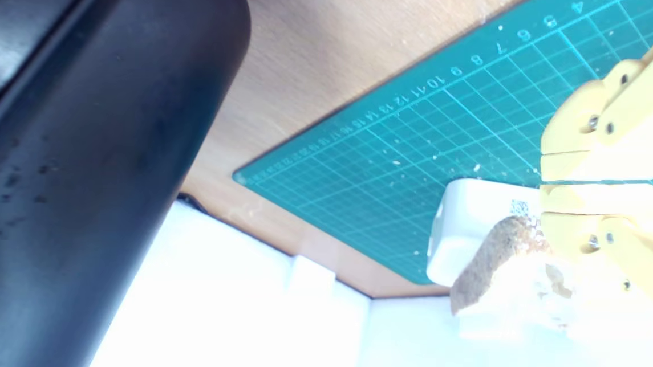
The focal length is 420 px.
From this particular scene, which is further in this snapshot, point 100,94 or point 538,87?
point 538,87

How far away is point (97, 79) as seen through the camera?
14.4 cm

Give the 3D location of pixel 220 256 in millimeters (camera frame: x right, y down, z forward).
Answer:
(-145, 100, 573)

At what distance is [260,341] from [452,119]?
1.368ft

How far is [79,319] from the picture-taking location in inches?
5.49

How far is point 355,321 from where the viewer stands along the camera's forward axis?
26.98 inches

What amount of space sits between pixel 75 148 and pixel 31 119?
1.6 cm

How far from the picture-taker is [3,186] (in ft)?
0.382

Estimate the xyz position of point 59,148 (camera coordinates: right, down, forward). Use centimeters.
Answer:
(-8.5, -1.1, 13.2)

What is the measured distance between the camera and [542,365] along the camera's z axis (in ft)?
1.551

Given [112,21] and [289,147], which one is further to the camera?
[289,147]

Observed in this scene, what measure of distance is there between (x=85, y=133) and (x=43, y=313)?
0.194 feet

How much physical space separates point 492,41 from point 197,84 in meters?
0.166

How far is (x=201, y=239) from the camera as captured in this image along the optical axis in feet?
1.843

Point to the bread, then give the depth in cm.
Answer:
[500, 260], 27.8 cm

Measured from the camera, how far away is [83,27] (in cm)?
14.1

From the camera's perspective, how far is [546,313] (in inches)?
13.47

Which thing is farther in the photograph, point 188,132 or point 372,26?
point 372,26
